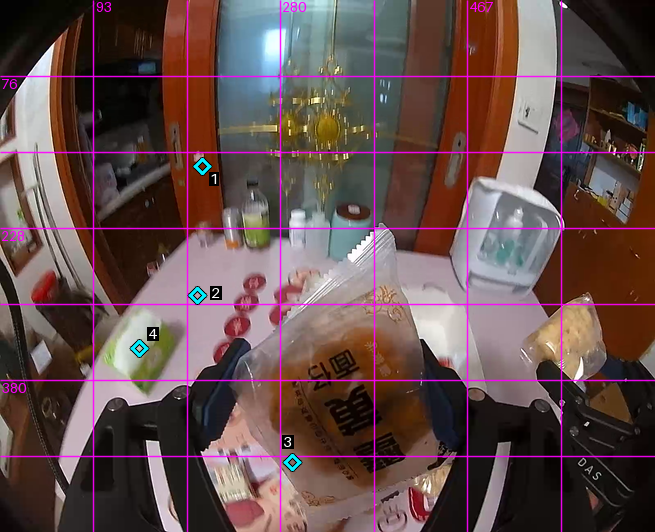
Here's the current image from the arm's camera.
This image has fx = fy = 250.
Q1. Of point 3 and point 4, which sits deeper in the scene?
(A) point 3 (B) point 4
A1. B

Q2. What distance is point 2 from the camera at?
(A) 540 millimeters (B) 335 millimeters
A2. A

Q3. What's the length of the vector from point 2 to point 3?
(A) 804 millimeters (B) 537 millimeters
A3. B

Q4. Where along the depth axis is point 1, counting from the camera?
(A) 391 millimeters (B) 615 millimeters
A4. B

